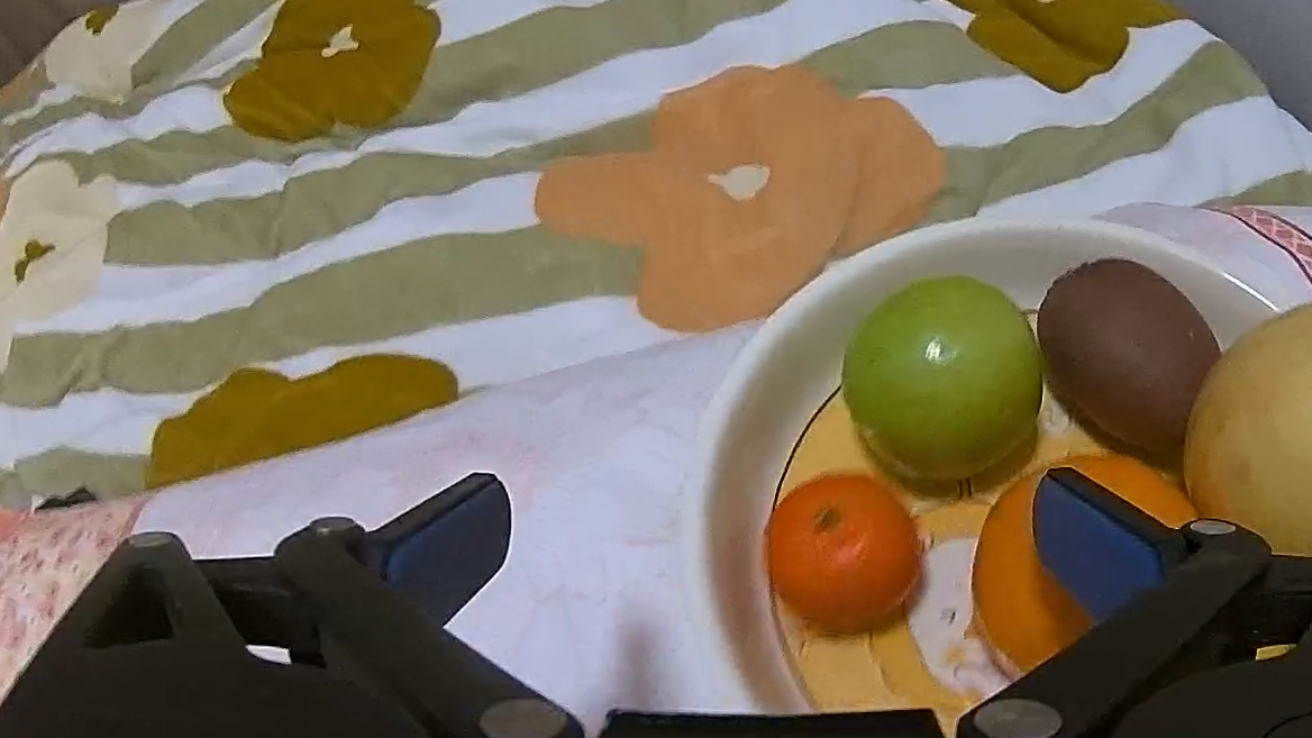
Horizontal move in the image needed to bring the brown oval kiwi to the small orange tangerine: left.
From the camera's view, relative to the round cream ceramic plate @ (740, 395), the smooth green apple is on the right.
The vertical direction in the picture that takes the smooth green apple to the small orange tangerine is down.
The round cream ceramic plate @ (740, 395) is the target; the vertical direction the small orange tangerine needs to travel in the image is up.
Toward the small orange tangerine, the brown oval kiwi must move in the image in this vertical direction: down.
